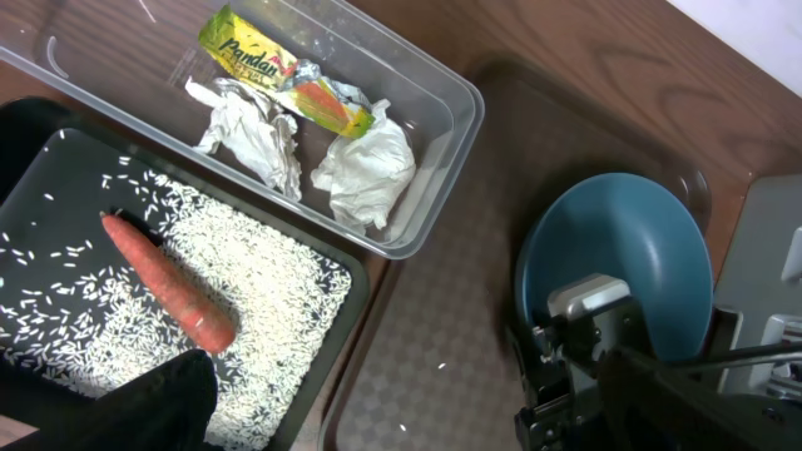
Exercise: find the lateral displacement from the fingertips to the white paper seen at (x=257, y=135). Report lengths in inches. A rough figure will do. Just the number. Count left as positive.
4
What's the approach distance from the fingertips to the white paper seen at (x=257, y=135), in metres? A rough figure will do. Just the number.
0.22
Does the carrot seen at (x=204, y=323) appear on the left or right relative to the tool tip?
left
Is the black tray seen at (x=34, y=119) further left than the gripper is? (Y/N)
Y.
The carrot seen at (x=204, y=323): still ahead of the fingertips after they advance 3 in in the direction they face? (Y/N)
Y.
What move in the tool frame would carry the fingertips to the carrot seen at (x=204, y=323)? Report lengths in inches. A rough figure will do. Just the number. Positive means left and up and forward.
(6, -5, 6)
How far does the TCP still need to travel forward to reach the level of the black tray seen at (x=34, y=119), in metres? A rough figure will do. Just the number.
0.21
